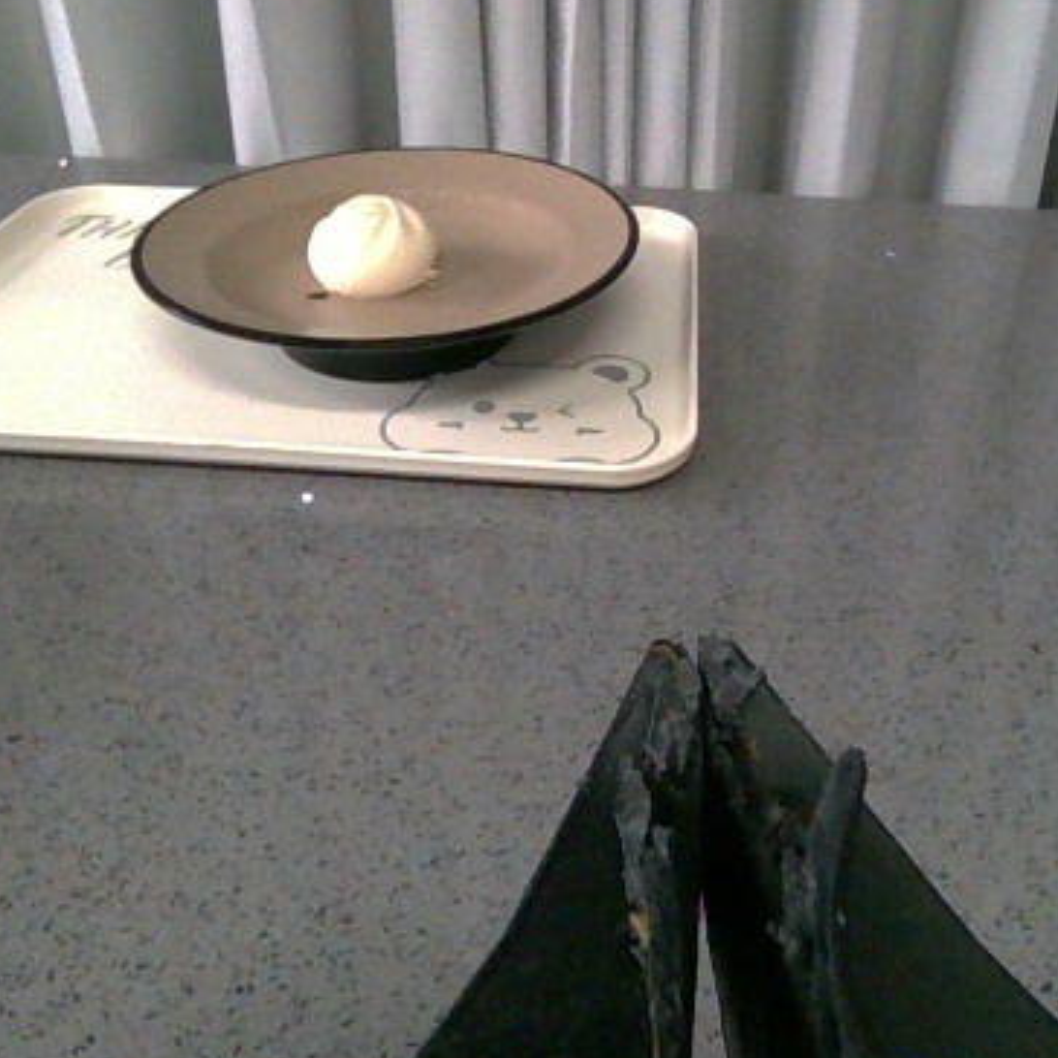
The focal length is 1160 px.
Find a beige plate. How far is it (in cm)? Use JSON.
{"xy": [533, 236], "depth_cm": 56.7}
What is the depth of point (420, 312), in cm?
50.9
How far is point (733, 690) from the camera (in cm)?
8.8
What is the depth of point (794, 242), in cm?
65.0
